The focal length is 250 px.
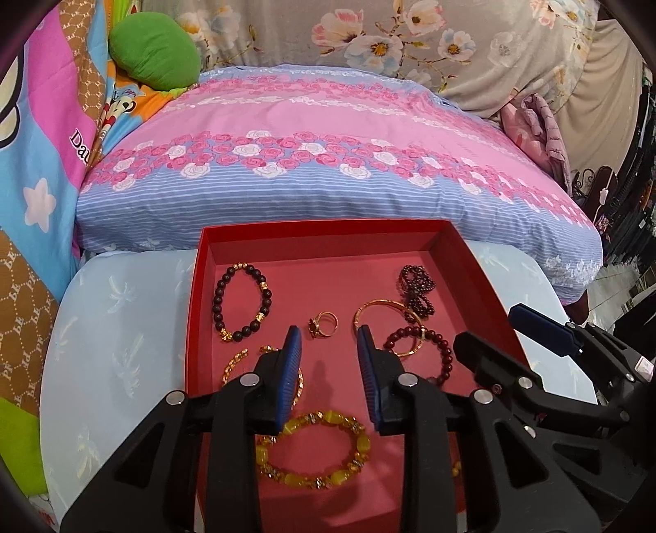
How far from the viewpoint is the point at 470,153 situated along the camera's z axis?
0.45 m

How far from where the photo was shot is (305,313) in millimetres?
208

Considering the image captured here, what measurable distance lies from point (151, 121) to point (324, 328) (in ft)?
1.67

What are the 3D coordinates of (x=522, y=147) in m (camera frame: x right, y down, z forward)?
(0.797, -0.486, 0.715)

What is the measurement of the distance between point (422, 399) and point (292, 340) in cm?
6.3

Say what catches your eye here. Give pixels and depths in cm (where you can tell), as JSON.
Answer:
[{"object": "yellow stone bracelet", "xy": [313, 449]}, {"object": "red tray", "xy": [197, 295], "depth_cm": 15.9}, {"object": "gold ring", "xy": [323, 323]}, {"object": "dark red bead bracelet", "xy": [434, 348]}, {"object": "green cushion", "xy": [156, 55]}, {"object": "gold bangle", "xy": [387, 328]}]

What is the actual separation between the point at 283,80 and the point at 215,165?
1.750 ft

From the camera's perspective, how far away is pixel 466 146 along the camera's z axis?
1.588 feet

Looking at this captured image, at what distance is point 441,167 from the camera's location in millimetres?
361

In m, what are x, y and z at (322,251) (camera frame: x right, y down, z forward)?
(-0.005, -0.014, 0.239)

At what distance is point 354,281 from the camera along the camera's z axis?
0.769 feet

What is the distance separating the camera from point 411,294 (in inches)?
8.99

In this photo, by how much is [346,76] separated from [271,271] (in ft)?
2.71

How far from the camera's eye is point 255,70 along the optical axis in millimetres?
649

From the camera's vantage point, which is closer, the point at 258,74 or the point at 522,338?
the point at 522,338

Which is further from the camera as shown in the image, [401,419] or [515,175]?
[515,175]

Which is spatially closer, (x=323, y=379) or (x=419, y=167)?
(x=323, y=379)

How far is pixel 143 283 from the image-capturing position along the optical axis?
0.20 meters
